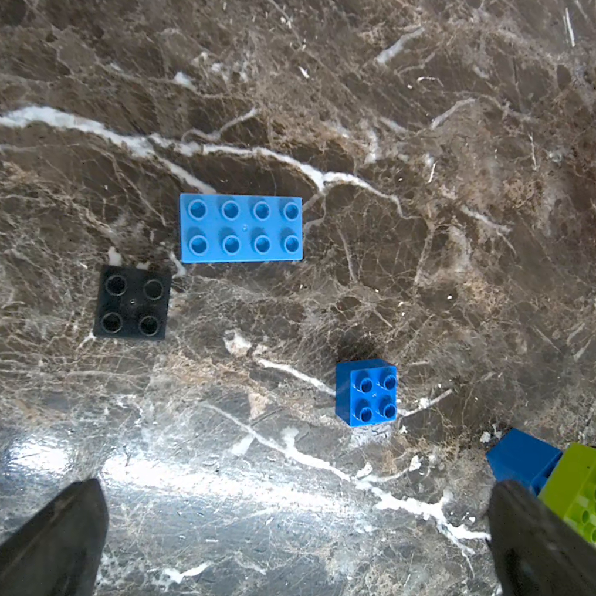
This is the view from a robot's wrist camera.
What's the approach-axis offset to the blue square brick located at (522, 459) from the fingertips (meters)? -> ~0.130 meters
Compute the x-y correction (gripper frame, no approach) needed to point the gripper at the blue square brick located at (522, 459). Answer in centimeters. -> 16.2 centimeters right and 14.2 centimeters down
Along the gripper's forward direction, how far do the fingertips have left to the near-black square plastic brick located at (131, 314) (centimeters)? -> ~9.7 centimeters
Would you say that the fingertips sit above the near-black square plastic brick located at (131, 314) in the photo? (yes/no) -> no
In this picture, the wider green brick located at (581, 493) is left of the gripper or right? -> right
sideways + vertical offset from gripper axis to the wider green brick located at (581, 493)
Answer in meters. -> 0.176 meters right and 0.128 meters down
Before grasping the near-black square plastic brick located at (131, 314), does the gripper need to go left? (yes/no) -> yes
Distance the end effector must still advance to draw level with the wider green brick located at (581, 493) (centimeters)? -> ~9.6 centimeters
